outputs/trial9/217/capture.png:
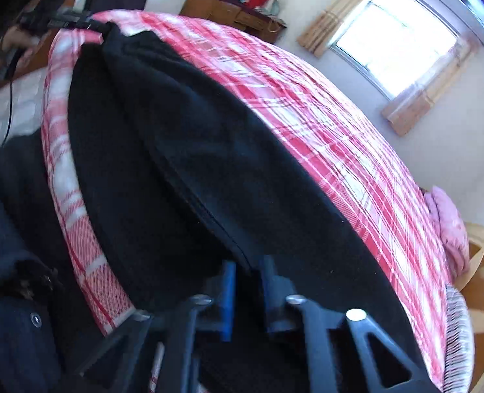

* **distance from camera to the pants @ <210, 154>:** 0.160 m
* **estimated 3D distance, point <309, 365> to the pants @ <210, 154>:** 0.153 m
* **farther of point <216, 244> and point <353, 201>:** point <353, 201>
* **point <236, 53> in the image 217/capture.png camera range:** 0.425 m
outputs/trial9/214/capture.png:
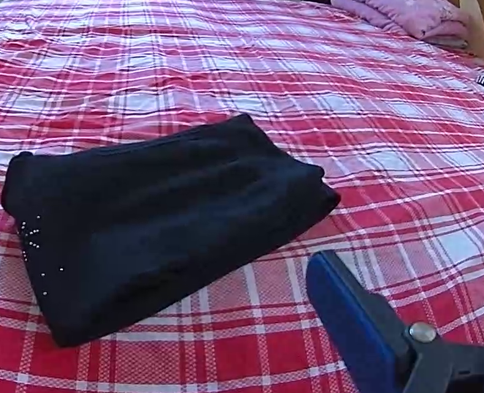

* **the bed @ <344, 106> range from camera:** 0.609 m
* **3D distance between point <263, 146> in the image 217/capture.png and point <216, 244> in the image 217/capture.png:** 0.105 m
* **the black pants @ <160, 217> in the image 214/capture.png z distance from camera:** 0.299 m
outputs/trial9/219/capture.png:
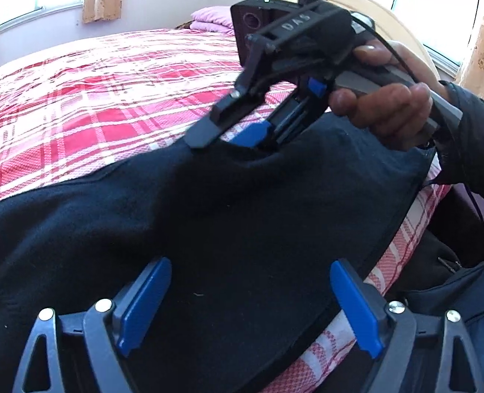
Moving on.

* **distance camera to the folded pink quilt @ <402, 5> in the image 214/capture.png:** 1.204 m
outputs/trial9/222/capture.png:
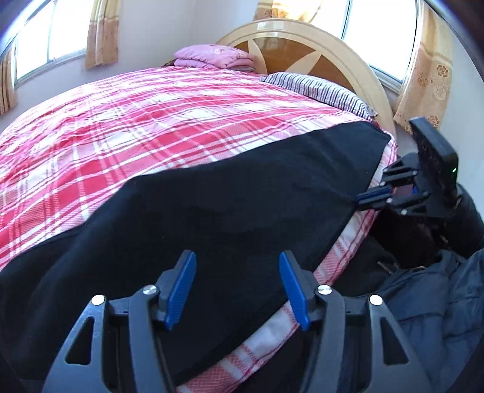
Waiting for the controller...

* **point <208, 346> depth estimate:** 0.099 m
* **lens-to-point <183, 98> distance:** 0.415 m
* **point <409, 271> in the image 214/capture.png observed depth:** 0.338 m
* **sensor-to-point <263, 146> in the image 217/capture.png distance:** 0.183 m
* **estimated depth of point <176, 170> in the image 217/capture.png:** 0.140 m
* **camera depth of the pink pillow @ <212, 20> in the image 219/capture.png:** 1.106 m
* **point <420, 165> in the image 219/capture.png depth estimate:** 0.238 m
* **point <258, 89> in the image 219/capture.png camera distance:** 0.116 m
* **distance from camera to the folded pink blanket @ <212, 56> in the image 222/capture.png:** 0.954 m
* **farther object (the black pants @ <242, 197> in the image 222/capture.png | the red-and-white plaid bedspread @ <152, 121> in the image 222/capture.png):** the red-and-white plaid bedspread
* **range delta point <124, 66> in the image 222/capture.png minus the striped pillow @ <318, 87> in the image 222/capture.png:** 0.608 m
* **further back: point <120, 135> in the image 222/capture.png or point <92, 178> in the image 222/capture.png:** point <120, 135> in the image 222/capture.png
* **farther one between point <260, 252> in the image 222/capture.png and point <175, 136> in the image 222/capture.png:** point <175, 136> in the image 222/capture.png
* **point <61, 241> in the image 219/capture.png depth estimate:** 0.084 m
